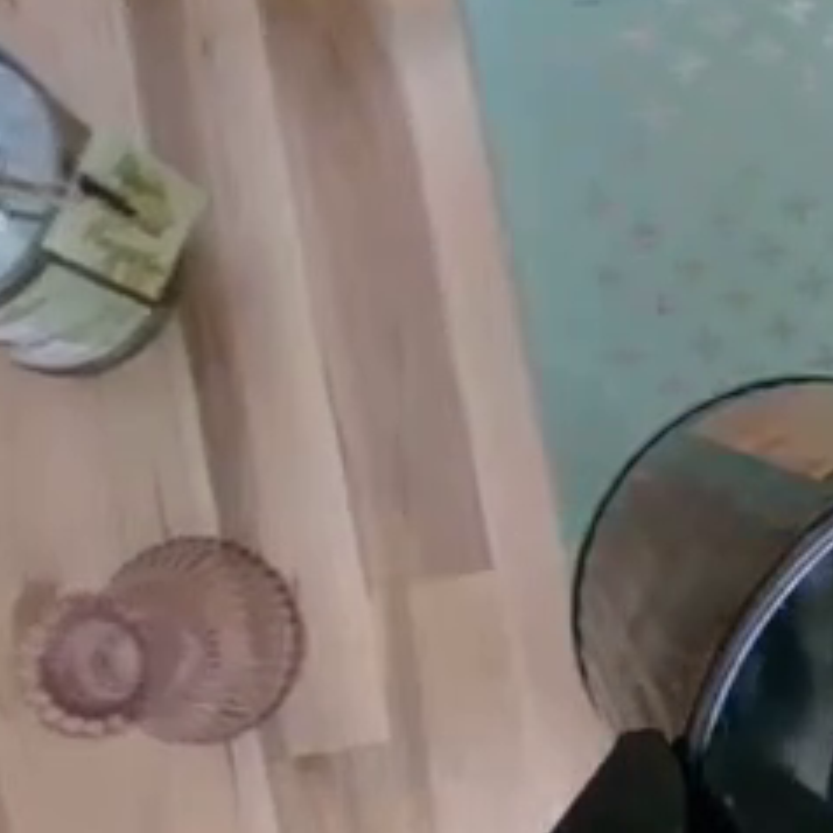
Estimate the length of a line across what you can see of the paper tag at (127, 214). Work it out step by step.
Real size: about 3.5 cm
Edge pixels: (100, 273), (154, 159)
Apparent size = sqrt((154 - 100)^2 + (273 - 159)^2) = 126 px
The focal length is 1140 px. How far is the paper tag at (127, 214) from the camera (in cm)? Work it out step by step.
Depth = focal length * real size / apparent size = 1140 * 3.5 / 126 = 31.7 cm
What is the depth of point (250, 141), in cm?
38.0
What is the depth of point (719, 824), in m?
0.086
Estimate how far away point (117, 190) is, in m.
0.300
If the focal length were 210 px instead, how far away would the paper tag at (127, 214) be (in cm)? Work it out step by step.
Depth = focal length * real size / apparent size = 210 * 3.5 / 126 = 5.8 cm
